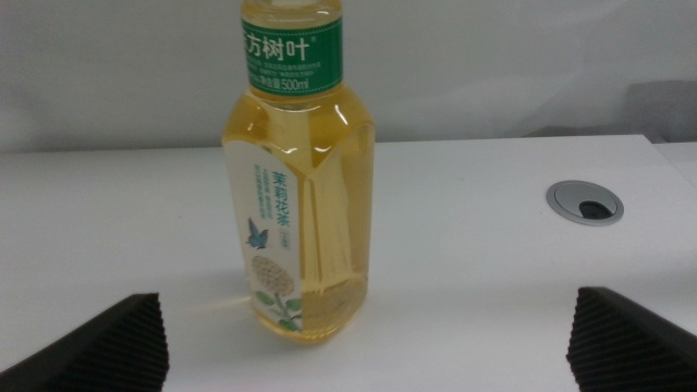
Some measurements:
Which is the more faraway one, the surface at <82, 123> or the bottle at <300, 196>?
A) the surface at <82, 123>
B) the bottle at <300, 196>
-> A
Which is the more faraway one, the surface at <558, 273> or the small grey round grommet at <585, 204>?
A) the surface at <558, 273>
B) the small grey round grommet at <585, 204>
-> B
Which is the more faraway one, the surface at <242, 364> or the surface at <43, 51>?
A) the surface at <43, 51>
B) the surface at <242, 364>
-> A
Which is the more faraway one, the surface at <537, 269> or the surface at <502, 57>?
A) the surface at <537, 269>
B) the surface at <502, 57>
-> B
